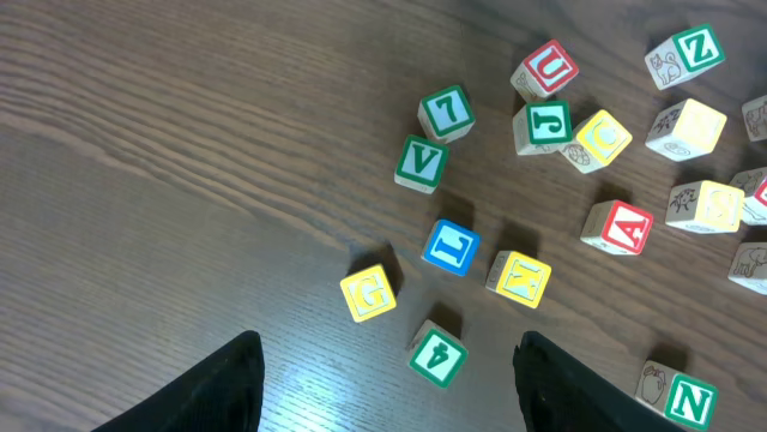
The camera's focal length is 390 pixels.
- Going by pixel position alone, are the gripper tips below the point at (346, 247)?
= yes
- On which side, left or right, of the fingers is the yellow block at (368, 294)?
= left
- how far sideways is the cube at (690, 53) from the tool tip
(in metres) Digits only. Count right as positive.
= 0.216
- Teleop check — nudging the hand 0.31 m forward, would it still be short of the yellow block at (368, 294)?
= no
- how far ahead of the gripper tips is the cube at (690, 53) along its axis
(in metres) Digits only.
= 0.225
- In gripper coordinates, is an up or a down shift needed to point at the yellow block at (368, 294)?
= down
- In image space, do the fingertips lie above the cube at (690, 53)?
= no
